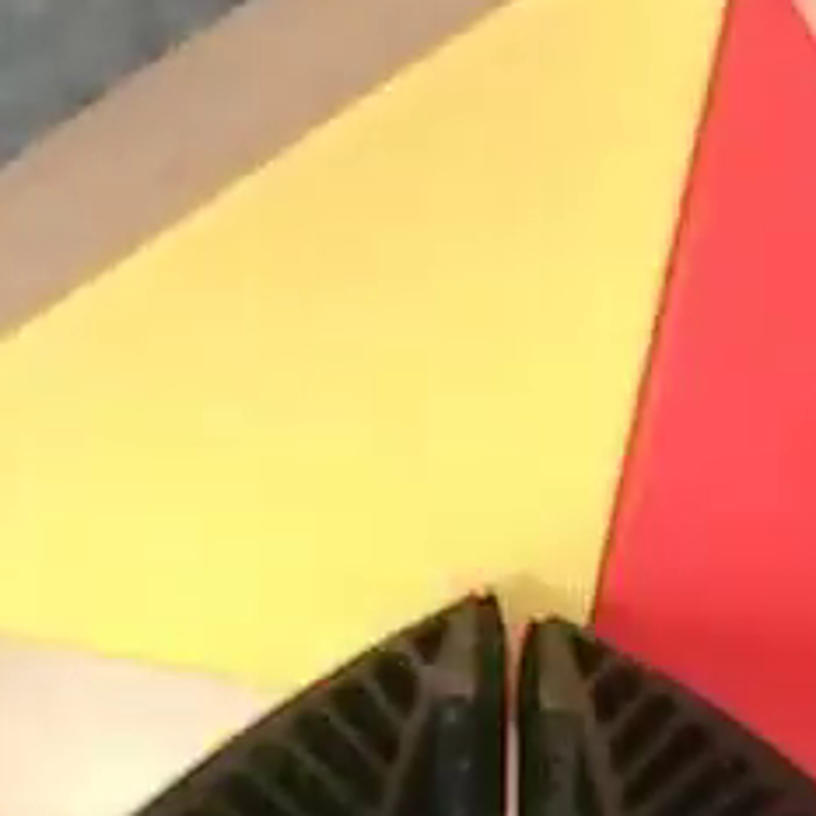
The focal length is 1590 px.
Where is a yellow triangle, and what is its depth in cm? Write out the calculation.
Pixel: (334, 408)
Opposite edges: (204, 212), (457, 590)
Span in pixels = sqrt((457 - 204)^2 + (590 - 212)^2) = 455 px
True span ≈ 3.5 cm
Depth = focal length * true span / span in pixels = 1590 * 3.5 / 455 = 12.2 cm
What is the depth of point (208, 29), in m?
0.123
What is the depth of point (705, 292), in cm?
12.2
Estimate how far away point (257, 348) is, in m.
0.120
